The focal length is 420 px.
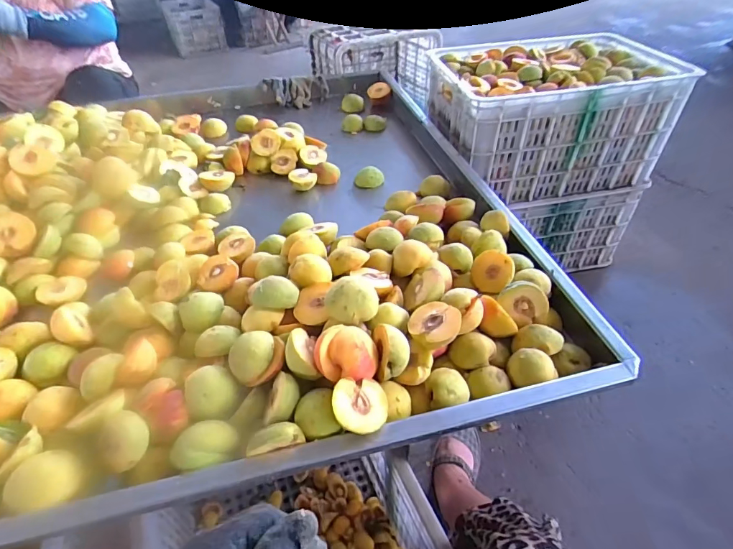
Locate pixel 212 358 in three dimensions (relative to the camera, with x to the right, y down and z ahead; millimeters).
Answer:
(-187, 101, 509)

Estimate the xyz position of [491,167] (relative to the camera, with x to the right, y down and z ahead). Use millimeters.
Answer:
(302, -257, 1012)

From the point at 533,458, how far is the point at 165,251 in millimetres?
842

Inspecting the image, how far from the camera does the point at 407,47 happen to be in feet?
5.24

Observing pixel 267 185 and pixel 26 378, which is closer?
pixel 26 378

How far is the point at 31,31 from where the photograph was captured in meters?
1.21

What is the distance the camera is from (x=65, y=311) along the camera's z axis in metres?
0.56

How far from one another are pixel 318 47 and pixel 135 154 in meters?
0.85

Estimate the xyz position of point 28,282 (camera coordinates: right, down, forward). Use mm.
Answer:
(-518, 12, 645)

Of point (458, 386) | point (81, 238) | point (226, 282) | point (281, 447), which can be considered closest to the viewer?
point (281, 447)

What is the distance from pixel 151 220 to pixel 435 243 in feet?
1.64

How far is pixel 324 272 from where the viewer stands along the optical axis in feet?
1.89

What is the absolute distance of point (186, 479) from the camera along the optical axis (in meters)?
0.40

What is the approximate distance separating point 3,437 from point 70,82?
3.748 ft

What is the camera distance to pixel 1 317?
1.974 feet

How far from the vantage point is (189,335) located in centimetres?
56.6

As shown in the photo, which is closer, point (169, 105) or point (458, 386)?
point (458, 386)

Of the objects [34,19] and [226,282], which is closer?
[226,282]

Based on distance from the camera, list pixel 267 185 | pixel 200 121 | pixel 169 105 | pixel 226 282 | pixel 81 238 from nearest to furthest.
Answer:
pixel 226 282
pixel 81 238
pixel 267 185
pixel 200 121
pixel 169 105

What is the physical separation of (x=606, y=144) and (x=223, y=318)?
3.314 feet

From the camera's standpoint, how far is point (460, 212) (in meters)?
0.76

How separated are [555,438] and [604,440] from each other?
0.348 ft

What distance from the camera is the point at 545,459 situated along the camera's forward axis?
2.954 feet
